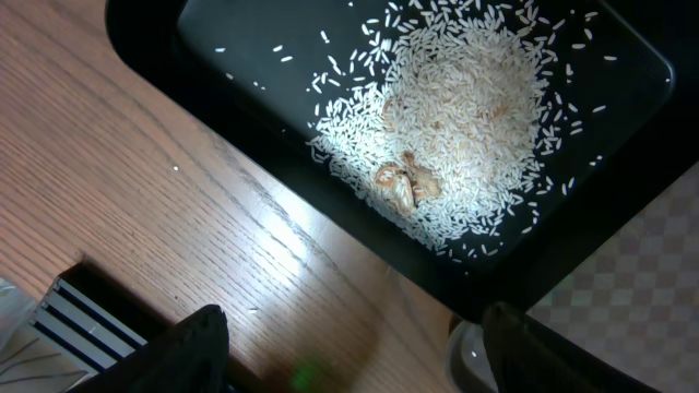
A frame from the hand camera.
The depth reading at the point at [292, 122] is 22 cm.
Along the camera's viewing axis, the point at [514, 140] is 21 cm out.
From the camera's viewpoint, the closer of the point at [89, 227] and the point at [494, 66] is the point at [494, 66].
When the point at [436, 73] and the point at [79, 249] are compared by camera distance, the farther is the point at [79, 249].
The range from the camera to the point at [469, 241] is 23 cm.
